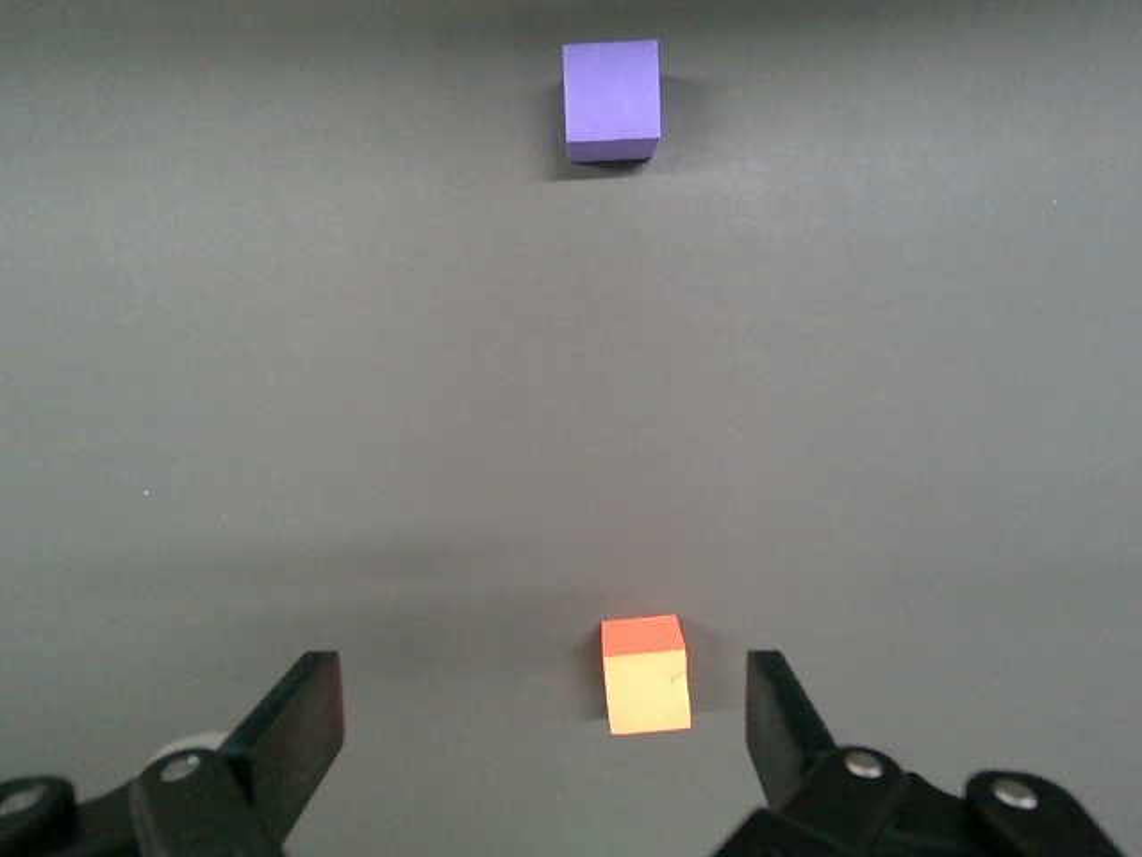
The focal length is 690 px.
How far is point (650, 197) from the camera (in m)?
0.51
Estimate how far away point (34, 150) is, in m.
0.51
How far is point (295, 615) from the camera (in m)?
0.56
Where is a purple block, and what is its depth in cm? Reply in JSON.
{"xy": [612, 106], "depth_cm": 44.2}
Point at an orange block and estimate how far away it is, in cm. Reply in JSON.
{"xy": [645, 650], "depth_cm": 51.0}
